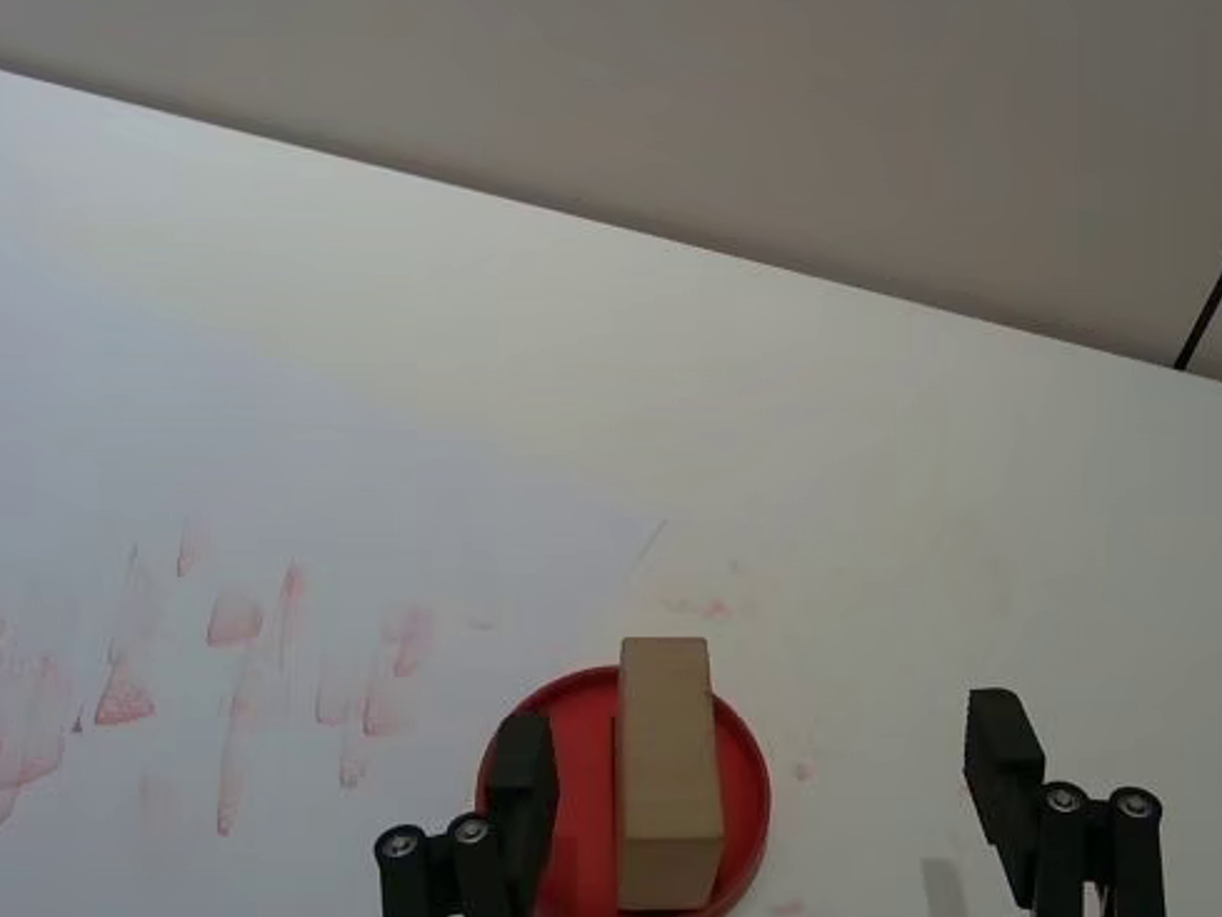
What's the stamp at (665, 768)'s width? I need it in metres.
0.019
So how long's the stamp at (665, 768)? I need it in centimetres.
5.3
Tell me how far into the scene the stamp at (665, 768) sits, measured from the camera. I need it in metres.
0.189
